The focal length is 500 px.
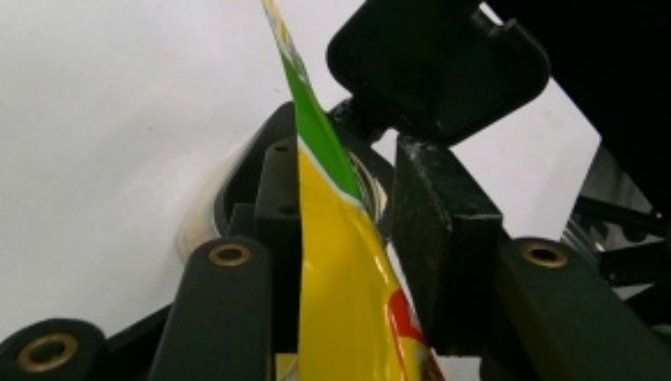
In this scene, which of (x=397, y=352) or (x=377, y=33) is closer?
(x=397, y=352)

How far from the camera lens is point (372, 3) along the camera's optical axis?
192 mm

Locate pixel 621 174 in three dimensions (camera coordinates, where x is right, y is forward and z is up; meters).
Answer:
(0.812, 1.471, 0.048)

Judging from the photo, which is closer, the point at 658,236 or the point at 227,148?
the point at 227,148

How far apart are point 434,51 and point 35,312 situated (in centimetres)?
20.6

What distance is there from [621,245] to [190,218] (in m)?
1.537

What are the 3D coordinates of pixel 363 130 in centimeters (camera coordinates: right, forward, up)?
(1.3, 23.6, 2.8)

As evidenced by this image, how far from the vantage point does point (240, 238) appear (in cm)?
7.9

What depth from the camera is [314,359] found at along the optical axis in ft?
0.241

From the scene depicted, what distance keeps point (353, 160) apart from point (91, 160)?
134 millimetres

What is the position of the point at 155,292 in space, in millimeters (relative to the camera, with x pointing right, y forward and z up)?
(-90, 247, -51)

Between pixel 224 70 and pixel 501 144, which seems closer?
pixel 224 70

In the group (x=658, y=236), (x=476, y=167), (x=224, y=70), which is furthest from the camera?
(x=658, y=236)

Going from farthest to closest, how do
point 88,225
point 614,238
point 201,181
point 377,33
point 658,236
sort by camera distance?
point 614,238, point 658,236, point 201,181, point 88,225, point 377,33

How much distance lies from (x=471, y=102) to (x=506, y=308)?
0.148m

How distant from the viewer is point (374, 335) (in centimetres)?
7.8

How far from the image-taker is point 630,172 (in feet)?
4.366

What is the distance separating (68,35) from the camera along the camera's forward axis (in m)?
0.257

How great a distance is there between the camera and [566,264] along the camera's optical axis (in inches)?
2.96

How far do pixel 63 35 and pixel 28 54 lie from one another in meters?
0.021

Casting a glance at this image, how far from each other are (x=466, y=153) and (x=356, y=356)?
33.0 cm

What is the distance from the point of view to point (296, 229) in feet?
0.281

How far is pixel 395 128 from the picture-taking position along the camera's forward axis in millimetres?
236
